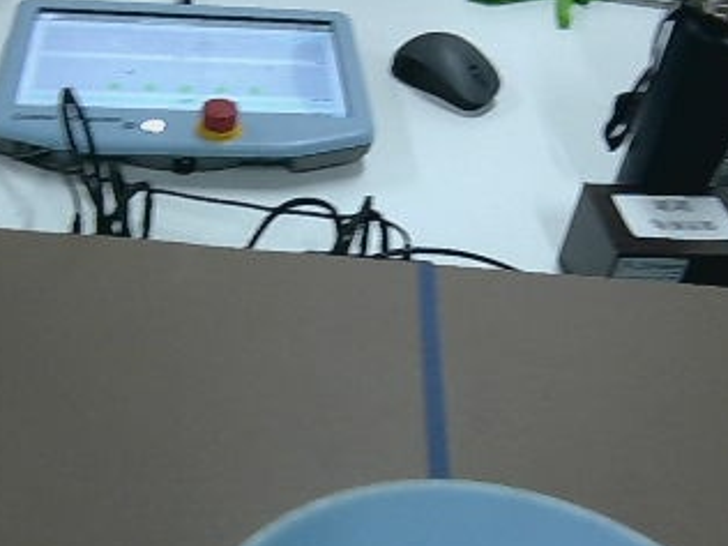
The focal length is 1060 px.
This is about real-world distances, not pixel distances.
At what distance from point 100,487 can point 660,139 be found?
0.474 m

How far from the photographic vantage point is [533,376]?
1.787 feet

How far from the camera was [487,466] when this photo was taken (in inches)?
19.48

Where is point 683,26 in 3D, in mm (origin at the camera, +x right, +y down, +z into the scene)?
(215, -166, 717)

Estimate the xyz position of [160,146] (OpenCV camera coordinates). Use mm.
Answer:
(-151, -94, 787)

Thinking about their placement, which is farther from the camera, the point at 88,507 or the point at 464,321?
the point at 464,321

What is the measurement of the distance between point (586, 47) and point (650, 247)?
0.416 m

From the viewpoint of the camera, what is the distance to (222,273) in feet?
1.890

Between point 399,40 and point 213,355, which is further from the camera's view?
point 399,40

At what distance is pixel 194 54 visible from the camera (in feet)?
2.928

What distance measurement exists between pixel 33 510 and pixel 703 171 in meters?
0.524

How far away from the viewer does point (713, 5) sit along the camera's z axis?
704 mm

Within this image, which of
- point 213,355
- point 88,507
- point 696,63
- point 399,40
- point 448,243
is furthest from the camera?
point 399,40

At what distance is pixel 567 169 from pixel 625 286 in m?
0.292

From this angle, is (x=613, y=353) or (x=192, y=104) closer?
(x=613, y=353)

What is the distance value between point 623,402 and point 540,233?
291mm

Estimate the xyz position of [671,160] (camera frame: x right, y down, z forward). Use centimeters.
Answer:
(21.8, -8.0, 75.6)

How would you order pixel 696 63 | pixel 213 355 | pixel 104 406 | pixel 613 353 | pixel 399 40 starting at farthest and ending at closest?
pixel 399 40 > pixel 696 63 > pixel 613 353 > pixel 213 355 > pixel 104 406

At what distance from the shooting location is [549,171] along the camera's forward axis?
2.886 feet

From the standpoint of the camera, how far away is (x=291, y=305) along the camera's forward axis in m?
0.563

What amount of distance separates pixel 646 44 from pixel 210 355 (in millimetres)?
713

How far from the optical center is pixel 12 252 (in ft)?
1.861

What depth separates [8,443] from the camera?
0.470 metres
